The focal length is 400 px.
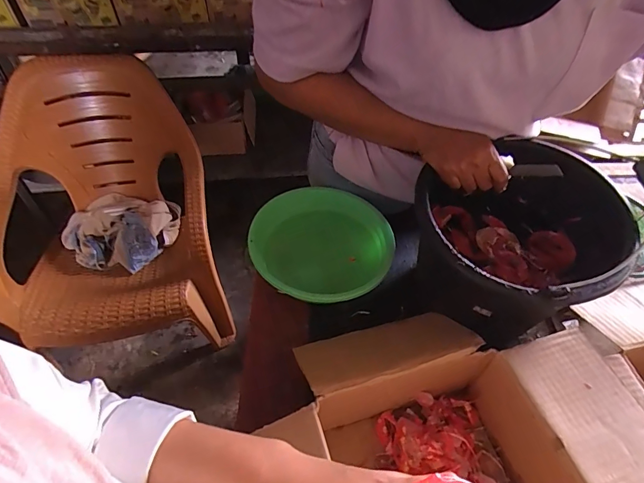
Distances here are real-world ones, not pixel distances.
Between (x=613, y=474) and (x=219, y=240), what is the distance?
1.287 metres

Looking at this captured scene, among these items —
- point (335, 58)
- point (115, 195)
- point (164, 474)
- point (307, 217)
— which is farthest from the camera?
point (115, 195)

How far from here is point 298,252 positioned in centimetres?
71.3

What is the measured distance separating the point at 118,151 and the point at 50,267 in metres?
0.394

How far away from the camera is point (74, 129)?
3.865 ft

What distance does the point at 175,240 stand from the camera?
1.182 m

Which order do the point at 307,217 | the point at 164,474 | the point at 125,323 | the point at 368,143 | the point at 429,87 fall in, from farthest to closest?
the point at 125,323 → the point at 307,217 → the point at 368,143 → the point at 429,87 → the point at 164,474

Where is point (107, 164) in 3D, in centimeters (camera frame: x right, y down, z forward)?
(-66.4, -23.7, 123.4)

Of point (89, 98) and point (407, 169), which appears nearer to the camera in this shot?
point (407, 169)

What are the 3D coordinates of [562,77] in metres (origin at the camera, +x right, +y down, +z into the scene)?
(0.275, -0.188, 0.460)

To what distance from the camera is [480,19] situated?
15.75 inches

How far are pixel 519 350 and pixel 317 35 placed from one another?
1.486 ft

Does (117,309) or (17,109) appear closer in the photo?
(117,309)

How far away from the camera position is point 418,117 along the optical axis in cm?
52.1

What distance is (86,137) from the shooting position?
119.3 centimetres

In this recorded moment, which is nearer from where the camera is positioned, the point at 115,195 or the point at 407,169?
the point at 407,169

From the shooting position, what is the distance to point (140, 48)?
42.12 inches

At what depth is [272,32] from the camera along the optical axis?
48.6 centimetres

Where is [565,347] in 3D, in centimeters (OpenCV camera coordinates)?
(30.2, 13.1, 49.3)

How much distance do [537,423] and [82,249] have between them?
3.927 ft

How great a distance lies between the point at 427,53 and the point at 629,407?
17.69 inches

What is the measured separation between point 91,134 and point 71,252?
35.5 centimetres

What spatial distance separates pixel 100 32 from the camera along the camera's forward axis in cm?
108.1
